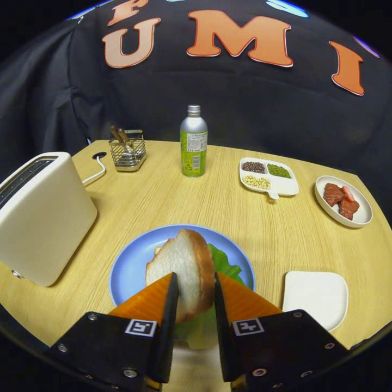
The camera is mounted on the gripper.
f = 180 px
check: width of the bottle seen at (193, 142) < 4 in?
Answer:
Yes.
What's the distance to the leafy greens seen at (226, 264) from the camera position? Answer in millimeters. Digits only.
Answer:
244
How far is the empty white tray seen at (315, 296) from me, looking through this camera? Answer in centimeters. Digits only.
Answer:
20.1
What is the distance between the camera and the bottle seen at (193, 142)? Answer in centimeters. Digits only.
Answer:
37.9
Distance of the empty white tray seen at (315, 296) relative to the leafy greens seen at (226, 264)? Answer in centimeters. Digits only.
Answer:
17.3
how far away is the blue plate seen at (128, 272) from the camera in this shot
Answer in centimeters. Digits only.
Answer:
23.0
